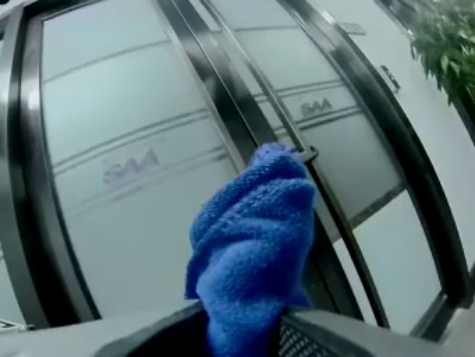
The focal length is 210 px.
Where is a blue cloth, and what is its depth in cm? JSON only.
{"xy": [254, 234], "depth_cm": 9.4}
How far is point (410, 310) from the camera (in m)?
0.773
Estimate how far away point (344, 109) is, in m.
0.933
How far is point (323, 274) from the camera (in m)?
0.699
